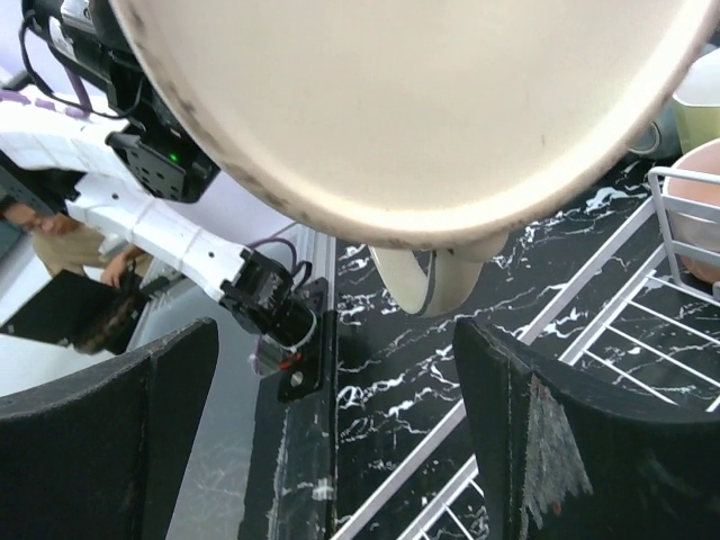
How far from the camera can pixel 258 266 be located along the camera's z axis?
0.54m

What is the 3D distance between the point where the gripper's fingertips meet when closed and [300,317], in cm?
44.9

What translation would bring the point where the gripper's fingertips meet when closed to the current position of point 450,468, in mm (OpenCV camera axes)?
(87, 155, 239)

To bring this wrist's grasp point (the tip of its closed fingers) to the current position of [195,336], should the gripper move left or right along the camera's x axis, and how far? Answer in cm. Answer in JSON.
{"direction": "left", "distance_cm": 4.0}

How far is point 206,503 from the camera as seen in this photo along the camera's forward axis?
54.0cm

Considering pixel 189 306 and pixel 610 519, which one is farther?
pixel 189 306

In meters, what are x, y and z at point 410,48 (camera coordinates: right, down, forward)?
(0.008, -0.037, 0.072)

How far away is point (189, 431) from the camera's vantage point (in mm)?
122

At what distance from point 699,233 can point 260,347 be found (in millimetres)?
555

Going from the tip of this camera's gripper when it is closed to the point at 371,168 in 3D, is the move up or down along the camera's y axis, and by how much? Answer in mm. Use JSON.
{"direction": "up", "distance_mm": 34}

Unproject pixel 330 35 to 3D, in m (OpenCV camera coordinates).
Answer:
(-0.005, -0.037, 0.069)

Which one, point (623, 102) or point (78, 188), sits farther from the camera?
point (78, 188)

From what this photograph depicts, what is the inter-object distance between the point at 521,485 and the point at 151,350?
0.09 meters

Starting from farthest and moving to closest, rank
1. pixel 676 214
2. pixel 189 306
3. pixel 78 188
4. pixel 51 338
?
pixel 51 338 > pixel 189 306 > pixel 78 188 > pixel 676 214

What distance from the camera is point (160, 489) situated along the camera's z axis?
0.10m

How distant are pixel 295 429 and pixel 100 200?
1.108ft

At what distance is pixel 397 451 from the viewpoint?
0.43 m

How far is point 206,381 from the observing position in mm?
137

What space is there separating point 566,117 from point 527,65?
0.01 meters

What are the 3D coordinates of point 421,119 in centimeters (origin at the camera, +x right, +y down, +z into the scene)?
(1.0, -2.6, 7.5)

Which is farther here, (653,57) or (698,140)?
(698,140)

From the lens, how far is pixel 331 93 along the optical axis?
71mm

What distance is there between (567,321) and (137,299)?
56.62 inches

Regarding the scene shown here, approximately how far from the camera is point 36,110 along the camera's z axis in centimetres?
37.3

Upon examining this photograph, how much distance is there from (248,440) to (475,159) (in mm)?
567

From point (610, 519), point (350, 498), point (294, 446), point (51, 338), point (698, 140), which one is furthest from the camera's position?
point (51, 338)

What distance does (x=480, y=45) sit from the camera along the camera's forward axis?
0.07 meters
